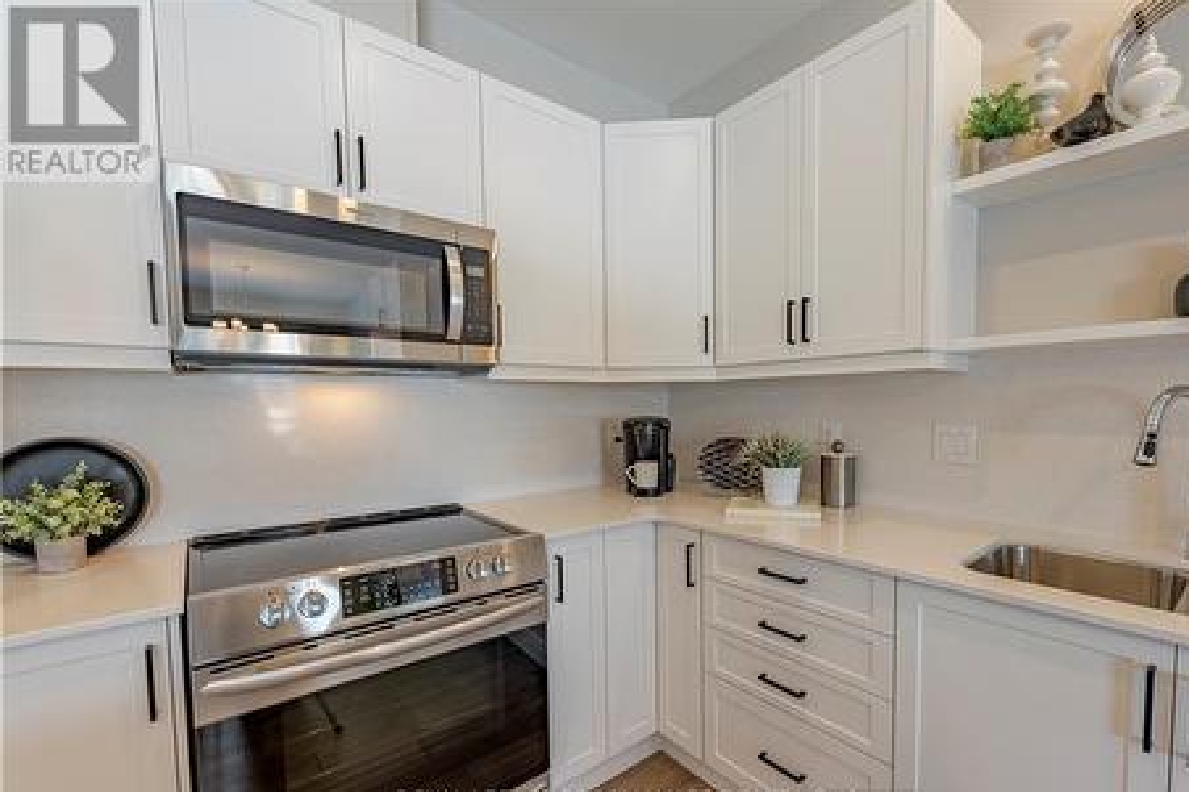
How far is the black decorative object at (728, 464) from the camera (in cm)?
225.7
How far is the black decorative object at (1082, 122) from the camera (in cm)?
126.1
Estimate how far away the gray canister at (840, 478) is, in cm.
192.2
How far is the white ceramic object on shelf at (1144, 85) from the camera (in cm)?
117.4
